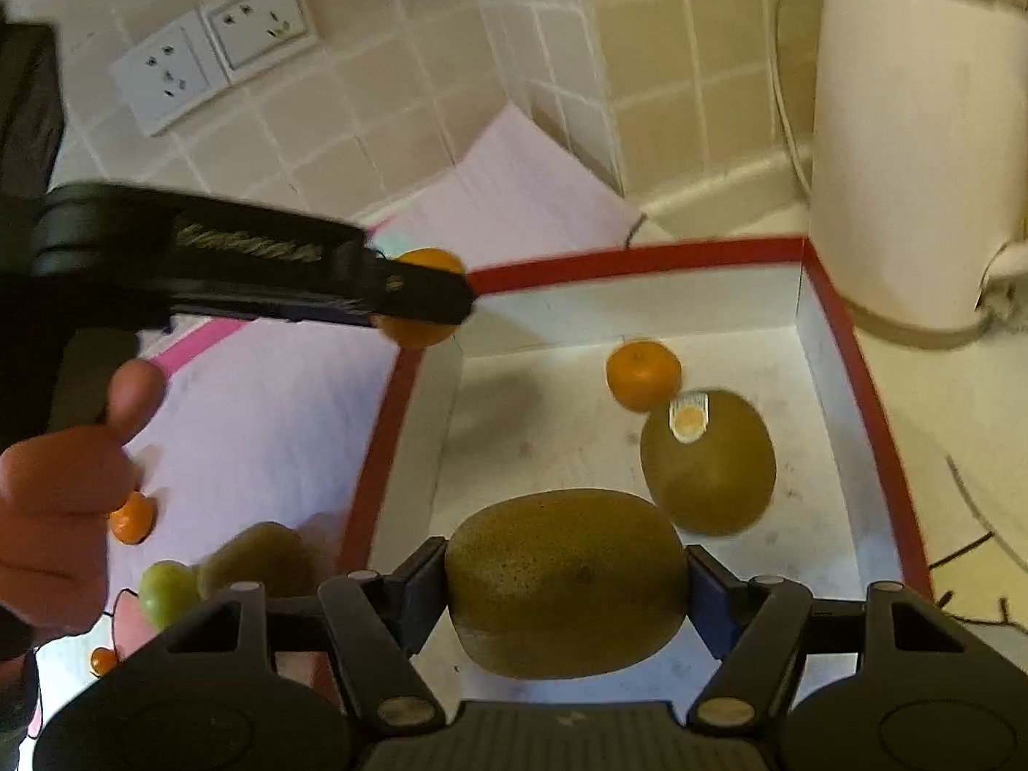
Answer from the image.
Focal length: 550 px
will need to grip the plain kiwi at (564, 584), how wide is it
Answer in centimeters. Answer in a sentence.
The breadth of the plain kiwi at (564, 584) is about 5.4 cm.
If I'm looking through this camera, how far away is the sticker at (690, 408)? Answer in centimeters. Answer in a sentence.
Seen from the camera, the sticker at (690, 408) lies at a depth of 22.9 cm.
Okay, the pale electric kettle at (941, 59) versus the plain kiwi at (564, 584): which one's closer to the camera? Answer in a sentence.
Between the pale electric kettle at (941, 59) and the plain kiwi at (564, 584), the lens is nearest to the plain kiwi.
